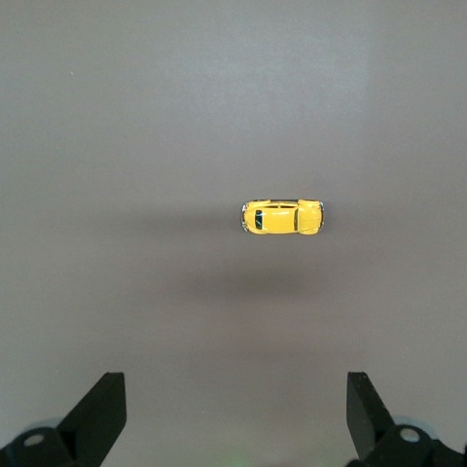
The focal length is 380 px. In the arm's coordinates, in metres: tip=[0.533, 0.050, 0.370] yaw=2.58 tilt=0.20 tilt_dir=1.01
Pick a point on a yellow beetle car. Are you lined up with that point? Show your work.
Yellow beetle car: at (265, 216)
Going straight down, the gripper lands at: (252, 208)
Offset right in the image: about 0.016 m
Offset up in the image: about -0.009 m
Image right, in the arm's axes = (cos(yaw), sin(yaw)) = (cos(2.58), sin(2.58)) = (-0.846, 0.533)
Image up, in the arm's axes = (-sin(yaw), cos(yaw)) = (-0.533, -0.846)
Move = offset right * image right + offset up * image up = 0.016 * (-0.846, 0.533) + (-0.009) * (-0.533, -0.846) = (-0.009, 0.016) m
Target = tip + move = (0.533, 0.050) + (-0.009, 0.016) = (0.524, 0.066) m
Length of the move = sqrt((-0.009)^2 + 0.016^2) = 0.018 m
Lined up (within 0.02 m)? 0.018 < 0.02, so yes
